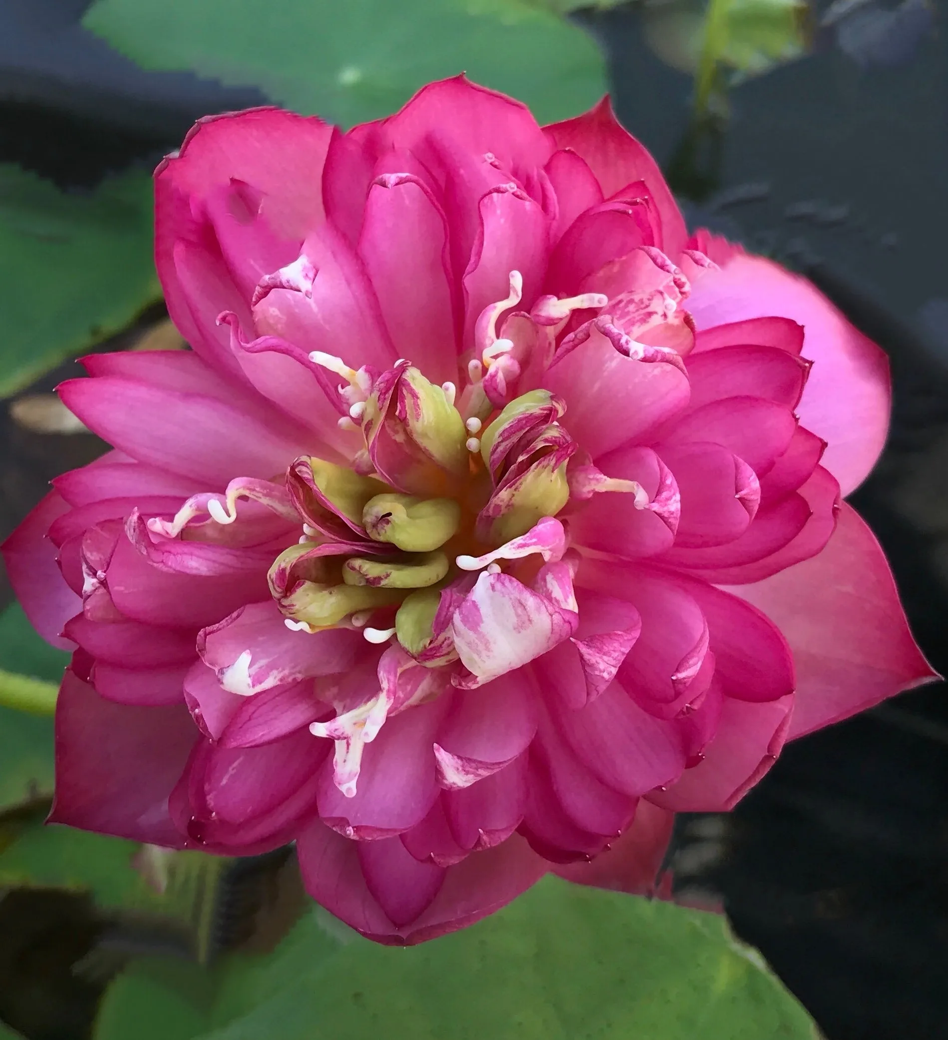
Q: Distance of the outer pink petal near x=250, y=162 from the lens?
A: Approximately 24.0 centimetres.
Q: i need the depth for the pale pink petal near x=842, y=627
A: Approximately 24.1 centimetres.
Q: I need to know if the point at x=431, y=555 is closer than 13 centimetres to the camera.
A: No.
Q: I'm wondering how far the magenta petal near x=449, y=902 is from the outer pink petal near x=250, y=162.
A: Approximately 13.3 centimetres.
Q: So how far is the yellow-green seed pod near x=396, y=571 from the pale pink petal near x=842, y=627?
A: Approximately 8.0 centimetres.
Q: The point at x=856, y=443 is how far from the point at x=615, y=409?
A: Approximately 5.5 centimetres.
